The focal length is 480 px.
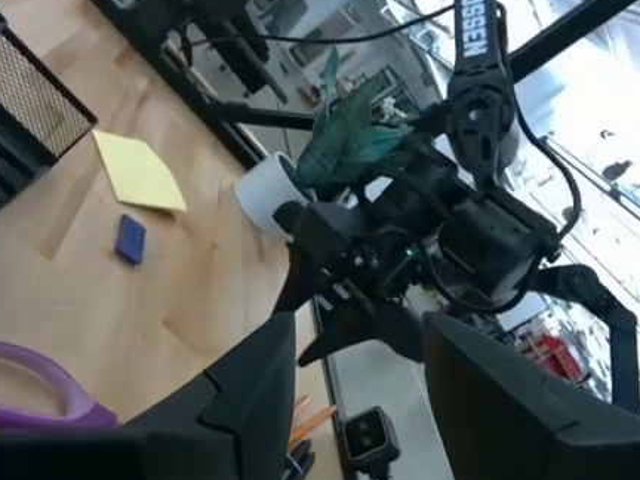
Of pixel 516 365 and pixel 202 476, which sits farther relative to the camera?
pixel 516 365

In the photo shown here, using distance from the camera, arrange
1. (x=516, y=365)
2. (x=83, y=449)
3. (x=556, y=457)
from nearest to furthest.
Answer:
(x=83, y=449)
(x=556, y=457)
(x=516, y=365)

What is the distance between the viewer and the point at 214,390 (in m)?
0.069

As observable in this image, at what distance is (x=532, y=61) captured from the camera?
0.636 m

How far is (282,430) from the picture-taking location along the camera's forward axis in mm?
85

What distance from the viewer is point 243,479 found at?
6.1 centimetres

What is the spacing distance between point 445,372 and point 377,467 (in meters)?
0.426

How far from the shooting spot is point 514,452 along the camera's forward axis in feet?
0.215

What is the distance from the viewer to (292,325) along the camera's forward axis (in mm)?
98

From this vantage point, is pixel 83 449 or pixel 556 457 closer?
pixel 83 449

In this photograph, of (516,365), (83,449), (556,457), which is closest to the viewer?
(83,449)

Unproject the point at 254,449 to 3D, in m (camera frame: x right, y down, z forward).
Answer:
(-0.009, 0.029, 0.066)

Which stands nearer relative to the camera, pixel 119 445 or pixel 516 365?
pixel 119 445

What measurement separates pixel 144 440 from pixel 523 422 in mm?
50

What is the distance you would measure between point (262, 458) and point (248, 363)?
1.5cm

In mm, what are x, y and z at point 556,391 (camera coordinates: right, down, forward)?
(33, 21, 67)

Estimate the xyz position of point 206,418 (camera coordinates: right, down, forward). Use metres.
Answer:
(-0.014, 0.023, 0.060)

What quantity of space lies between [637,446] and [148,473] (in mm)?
43

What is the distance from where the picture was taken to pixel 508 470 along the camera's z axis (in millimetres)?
67

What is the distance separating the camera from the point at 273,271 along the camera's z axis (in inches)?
23.54

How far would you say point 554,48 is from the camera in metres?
0.625

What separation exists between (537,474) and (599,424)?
0.010 meters

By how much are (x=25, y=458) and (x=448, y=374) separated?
7.1 centimetres
